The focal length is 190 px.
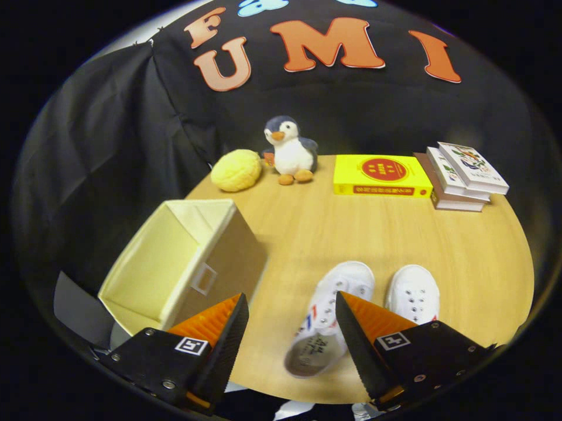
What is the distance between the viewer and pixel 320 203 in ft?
1.55

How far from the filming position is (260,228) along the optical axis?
0.47 m

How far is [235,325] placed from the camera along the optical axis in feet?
0.31

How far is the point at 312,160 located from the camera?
21.49 inches

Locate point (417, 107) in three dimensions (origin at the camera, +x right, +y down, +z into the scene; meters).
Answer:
(0.466, -0.423, 0.442)

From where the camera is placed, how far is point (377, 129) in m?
0.59

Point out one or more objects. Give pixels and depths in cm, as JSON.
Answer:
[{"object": "yellow book", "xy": [383, 175], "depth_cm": 43.8}, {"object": "beige fabric storage box", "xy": [182, 263], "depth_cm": 37.2}, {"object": "penguin toy", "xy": [288, 149], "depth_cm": 52.6}, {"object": "yellow round plush", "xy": [237, 170], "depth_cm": 55.9}]

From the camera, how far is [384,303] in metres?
0.25

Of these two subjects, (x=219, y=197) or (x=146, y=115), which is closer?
(x=219, y=197)

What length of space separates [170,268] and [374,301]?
0.40 metres

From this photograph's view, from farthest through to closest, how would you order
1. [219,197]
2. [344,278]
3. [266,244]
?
1. [219,197]
2. [266,244]
3. [344,278]

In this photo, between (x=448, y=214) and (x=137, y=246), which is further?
(x=448, y=214)

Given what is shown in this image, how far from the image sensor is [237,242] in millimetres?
282

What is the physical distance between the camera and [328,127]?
0.69m

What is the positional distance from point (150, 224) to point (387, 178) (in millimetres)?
544

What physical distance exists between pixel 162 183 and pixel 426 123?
1.28m

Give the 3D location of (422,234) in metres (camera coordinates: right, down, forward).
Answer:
(0.291, 0.054, 0.316)

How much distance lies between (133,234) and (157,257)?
0.76 metres
